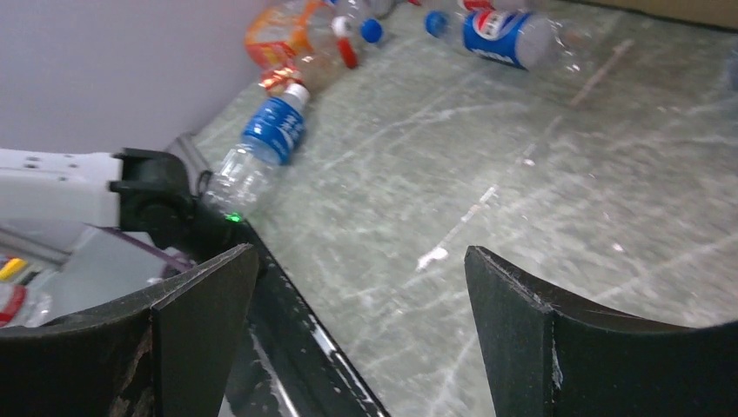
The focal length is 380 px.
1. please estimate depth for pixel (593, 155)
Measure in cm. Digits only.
34.4
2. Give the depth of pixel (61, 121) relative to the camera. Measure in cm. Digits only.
56.6
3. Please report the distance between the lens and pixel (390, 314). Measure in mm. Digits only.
350
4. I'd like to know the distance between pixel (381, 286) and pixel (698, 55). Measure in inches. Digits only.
14.6
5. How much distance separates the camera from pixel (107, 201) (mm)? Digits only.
361
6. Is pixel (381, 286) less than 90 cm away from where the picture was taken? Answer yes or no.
yes
